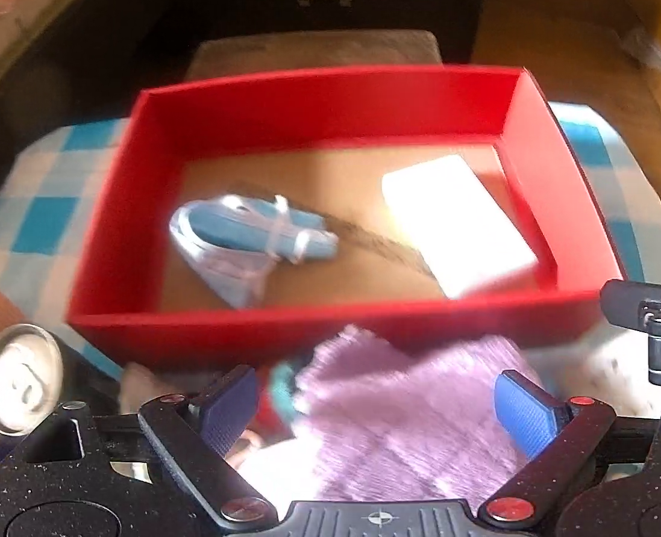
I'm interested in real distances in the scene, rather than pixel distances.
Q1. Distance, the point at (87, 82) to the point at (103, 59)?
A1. 0.053m

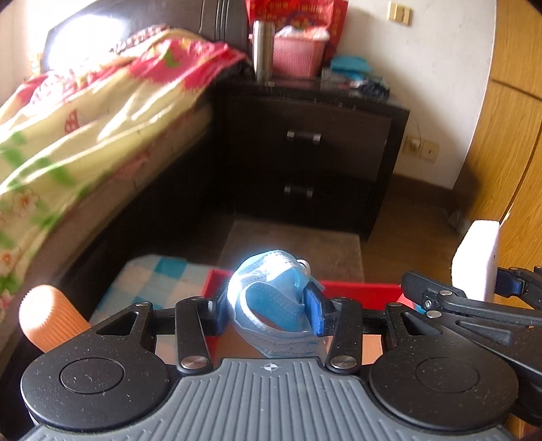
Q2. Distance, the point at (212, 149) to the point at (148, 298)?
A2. 0.530m

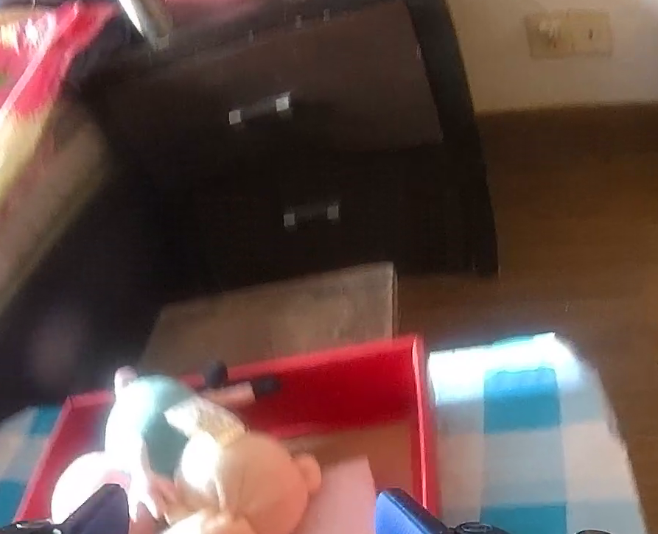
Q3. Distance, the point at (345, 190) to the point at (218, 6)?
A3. 0.364m

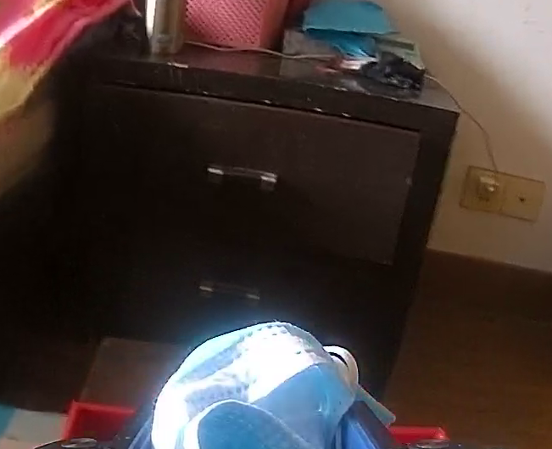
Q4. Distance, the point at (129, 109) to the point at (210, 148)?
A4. 0.126m

